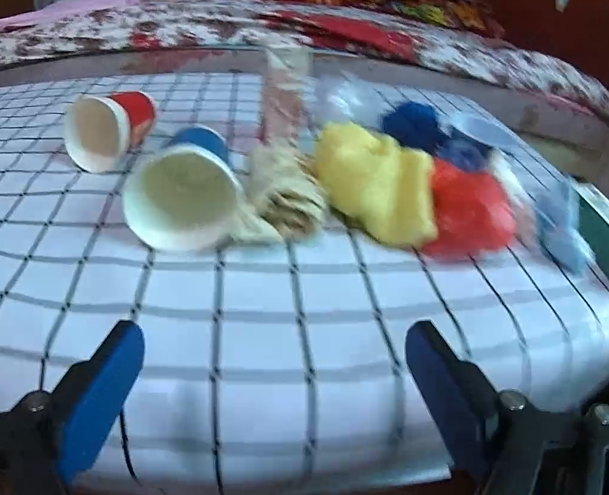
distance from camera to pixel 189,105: 41.7 centimeters
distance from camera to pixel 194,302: 19.3 centimeters
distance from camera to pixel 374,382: 17.0 centimeters
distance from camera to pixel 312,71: 60.1 centimeters
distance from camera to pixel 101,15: 50.6 centimeters
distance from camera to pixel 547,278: 24.1 centimeters
